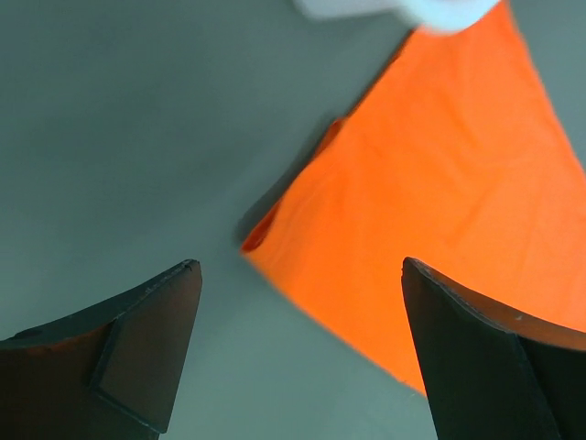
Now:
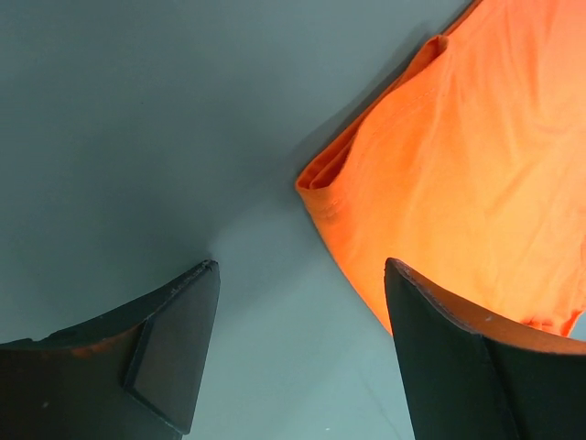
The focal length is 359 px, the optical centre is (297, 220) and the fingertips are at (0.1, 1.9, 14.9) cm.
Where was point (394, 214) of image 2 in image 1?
[341, 256]
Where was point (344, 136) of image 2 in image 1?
[276, 206]
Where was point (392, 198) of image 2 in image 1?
[335, 243]
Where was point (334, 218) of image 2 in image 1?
[278, 265]
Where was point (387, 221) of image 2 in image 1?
[335, 262]
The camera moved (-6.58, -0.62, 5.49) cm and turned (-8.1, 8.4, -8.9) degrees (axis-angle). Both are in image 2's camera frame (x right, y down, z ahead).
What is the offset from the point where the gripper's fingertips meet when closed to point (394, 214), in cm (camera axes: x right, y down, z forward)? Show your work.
Match in image 1: (341, 256)
Lens distortion: small
Without the rotation = (341, 256) rotated by (8.1, -8.4, 8.9) degrees = (286, 207)
Shift in x = 286 − 394 = -108 px
Pixels from centre = 286 − 297 = -11 px
Depth = (focal length × move right − pixels from centre × move ahead) / shift = (359 × (-6.58) − (-11) × 5.49) / (-108) = (-2362.22 − (-60.39)) / (-108) = -2301.83 / (-108) = 21.3 cm
Right of the camera = (x − centre x) × depth / focal length = (394 − 297) × 21.3 / 359 = 5.8 cm
Down from the camera = (y − centre y) × depth / focal length = (214 − 220) × 21.3 / 359 = -0.4 cm
From the fingertips = (right, down, depth) − fingertips = (5.8, -0.4, 21.3) − (0.1, 1.9, 14.9) = (5.7, -2.3, 6.4) cm
Between the fingers? no
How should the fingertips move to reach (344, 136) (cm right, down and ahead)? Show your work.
Match in image 1: (276, 206)
Lens distortion: small
Without the rotation = (276, 206) rotated by (8.1, -8.4, 8.9) degrees = (228, 146)
Shift in x = 228 − 344 = -116 px
Pixels from centre = 228 − 297 = -69 px
Depth = (focal length × move right − pixels from centre × move ahead) / shift = (359 × (-6.58) − (-69) × 5.49) / (-116) = (-2362.22 − (-378.81)) / (-116) = -1983.41 / (-116) = 17.1 cm
Right of the camera = (x − centre x) × depth / focal length = (344 − 297) × 17.1 / 359 = 2.2 cm
Down from the camera = (y − centre y) × depth / focal length = (136 − 220) × 17.1 / 359 = -4.0 cm
From the fingertips = (right, down, depth) − fingertips = (2.2, -4.0, 17.1) − (0.1, 1.9, 14.9) = (2.1, -5.9, 2.2) cm
Between the fingers? no
